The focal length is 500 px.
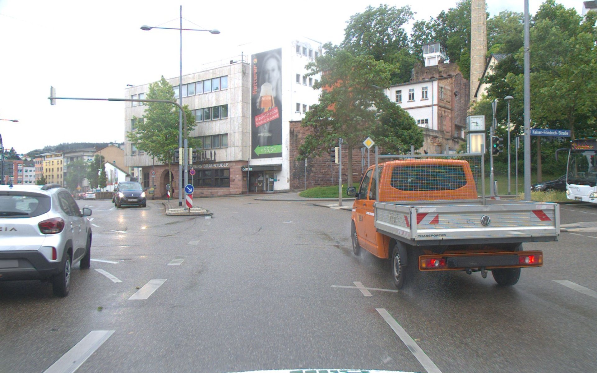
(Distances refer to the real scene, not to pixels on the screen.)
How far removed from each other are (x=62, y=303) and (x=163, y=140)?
52.5 m

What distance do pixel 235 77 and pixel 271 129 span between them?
300 inches

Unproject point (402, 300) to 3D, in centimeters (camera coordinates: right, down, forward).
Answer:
(130, 147, 663)

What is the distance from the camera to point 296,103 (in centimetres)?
5604

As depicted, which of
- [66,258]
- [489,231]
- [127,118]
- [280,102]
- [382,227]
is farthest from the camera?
[127,118]

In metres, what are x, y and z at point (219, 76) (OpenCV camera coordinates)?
(-10.19, -12.31, 60.87)

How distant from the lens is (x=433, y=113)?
68299 millimetres

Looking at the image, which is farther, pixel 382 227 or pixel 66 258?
pixel 382 227

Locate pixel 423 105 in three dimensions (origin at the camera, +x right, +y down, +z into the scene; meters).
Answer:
(16.55, -10.23, 69.36)

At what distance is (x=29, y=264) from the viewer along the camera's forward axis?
5778 millimetres

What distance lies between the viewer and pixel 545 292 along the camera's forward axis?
5540mm

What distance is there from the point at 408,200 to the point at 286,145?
47.9 metres

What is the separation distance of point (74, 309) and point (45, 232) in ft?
3.28

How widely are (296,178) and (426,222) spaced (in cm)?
4874

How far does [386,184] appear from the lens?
819 centimetres

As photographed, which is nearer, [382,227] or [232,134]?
[382,227]

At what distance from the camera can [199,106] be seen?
6300cm

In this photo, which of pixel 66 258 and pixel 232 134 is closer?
pixel 66 258

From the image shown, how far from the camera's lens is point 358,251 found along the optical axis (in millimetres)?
8704

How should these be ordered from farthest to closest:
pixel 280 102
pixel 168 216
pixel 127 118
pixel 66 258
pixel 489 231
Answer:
pixel 127 118 → pixel 280 102 → pixel 168 216 → pixel 66 258 → pixel 489 231

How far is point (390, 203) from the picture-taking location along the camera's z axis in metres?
7.96

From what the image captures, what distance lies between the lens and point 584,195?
21750 millimetres

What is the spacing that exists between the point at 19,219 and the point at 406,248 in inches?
186
